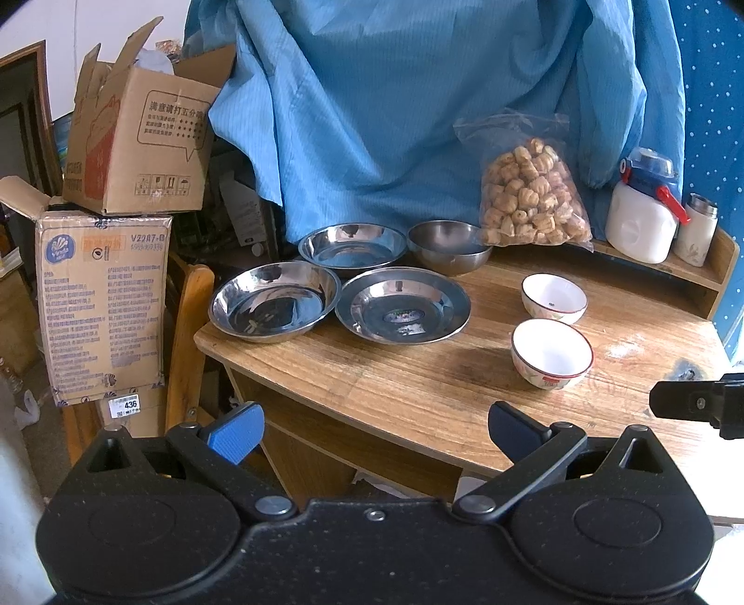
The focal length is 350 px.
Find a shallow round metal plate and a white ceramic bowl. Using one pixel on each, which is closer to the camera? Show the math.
Shallow round metal plate: pixel (391, 305), depth ≈ 42.7 cm
White ceramic bowl: pixel (551, 353), depth ≈ 32.7 cm
Depths: 32.7 < 42.7
Closer: white ceramic bowl
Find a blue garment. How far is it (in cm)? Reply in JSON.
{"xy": [342, 101], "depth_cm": 47.1}
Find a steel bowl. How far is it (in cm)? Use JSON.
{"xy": [272, 303], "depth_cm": 41.9}
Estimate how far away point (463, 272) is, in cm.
46.4
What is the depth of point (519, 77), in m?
0.40
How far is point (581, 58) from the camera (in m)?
0.33
